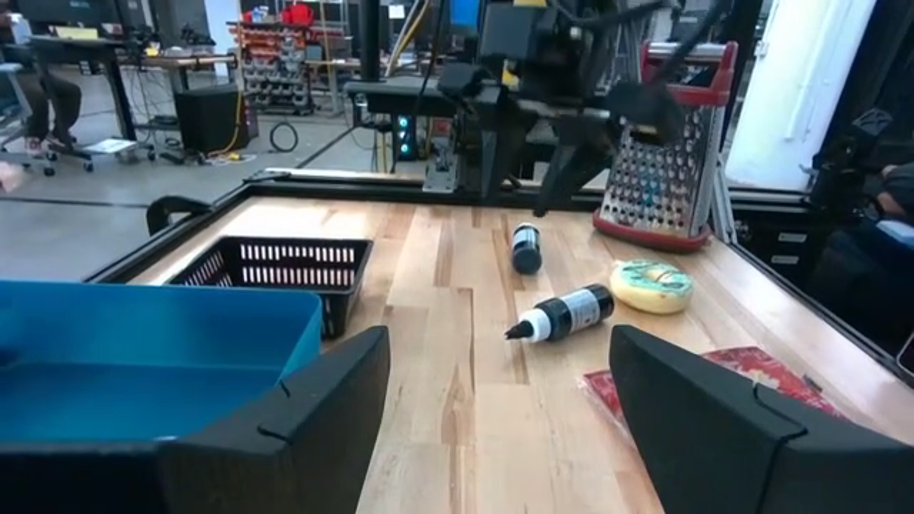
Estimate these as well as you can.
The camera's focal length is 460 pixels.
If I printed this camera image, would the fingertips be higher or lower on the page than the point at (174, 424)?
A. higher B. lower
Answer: A
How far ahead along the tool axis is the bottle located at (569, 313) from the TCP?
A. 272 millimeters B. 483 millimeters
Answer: A
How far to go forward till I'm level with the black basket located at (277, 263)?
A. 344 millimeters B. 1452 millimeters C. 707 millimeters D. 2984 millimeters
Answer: A
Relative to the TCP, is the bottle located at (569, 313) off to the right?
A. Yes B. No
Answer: A
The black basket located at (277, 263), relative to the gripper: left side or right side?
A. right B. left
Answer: B
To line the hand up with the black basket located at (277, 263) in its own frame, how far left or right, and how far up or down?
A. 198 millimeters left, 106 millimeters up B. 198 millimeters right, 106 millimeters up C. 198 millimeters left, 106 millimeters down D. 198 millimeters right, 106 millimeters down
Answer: C
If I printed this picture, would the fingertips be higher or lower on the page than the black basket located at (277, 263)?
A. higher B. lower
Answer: B
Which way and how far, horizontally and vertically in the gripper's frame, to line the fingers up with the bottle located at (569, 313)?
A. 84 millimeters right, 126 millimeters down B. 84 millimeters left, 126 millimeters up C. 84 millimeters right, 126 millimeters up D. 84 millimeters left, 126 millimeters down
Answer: A
